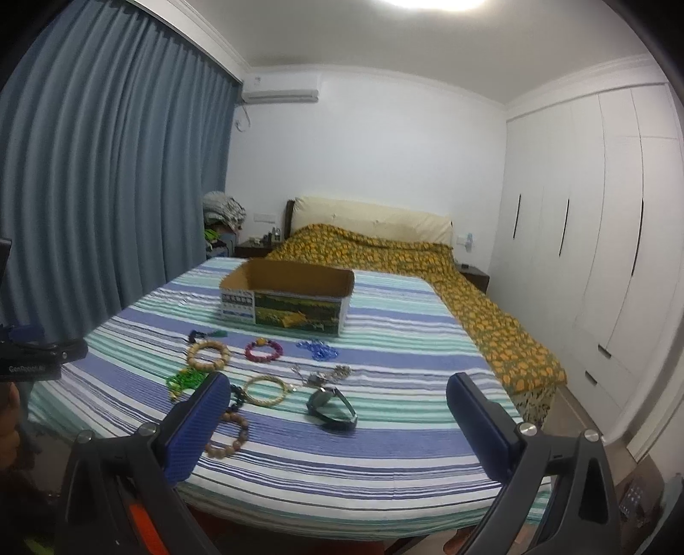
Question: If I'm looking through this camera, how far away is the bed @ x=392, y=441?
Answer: Approx. 1.0 ft

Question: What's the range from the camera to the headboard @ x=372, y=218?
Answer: Approx. 8.2 ft

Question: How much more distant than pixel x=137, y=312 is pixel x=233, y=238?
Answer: Approx. 6.7 ft

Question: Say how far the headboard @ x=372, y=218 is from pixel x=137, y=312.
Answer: Approx. 7.6 ft

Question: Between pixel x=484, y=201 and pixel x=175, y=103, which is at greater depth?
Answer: Pixel x=484, y=201

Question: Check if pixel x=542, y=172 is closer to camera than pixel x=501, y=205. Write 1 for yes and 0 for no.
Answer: 1

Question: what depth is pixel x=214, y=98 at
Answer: Approx. 6.0 ft

